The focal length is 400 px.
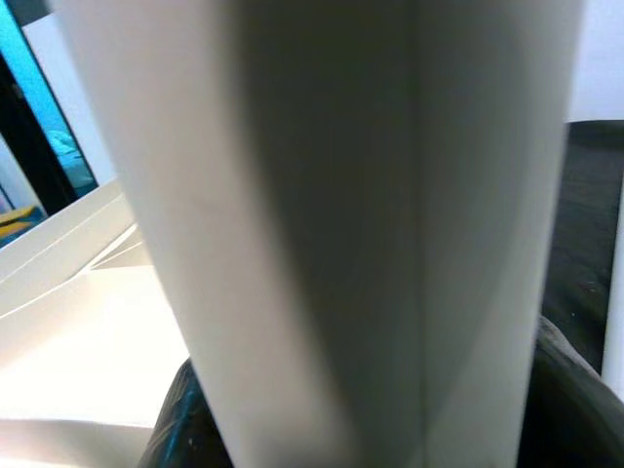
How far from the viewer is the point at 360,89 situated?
4.2cm

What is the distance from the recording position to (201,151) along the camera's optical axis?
47 mm

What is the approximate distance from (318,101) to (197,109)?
14 mm

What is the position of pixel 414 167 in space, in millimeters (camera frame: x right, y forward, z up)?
(12, 47, 7)

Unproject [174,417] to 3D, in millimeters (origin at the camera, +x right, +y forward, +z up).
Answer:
(-23, 66, -32)

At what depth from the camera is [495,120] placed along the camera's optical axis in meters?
0.059

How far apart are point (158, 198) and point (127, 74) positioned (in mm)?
16

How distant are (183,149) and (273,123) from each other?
0.012 metres

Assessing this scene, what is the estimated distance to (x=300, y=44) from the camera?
0.041 metres

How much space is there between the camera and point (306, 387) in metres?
0.056

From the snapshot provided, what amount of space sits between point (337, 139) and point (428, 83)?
0.012 m

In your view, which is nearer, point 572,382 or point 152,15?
point 152,15

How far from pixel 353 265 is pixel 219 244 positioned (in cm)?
1.7

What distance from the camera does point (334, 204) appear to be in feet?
0.151

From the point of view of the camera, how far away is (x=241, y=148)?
4.6 cm

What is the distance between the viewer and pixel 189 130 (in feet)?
0.154

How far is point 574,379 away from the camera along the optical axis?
64 mm

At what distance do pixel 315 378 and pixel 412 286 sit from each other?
0.75 inches

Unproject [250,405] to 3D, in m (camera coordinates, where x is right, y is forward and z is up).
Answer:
(-0.010, 0.061, -0.027)
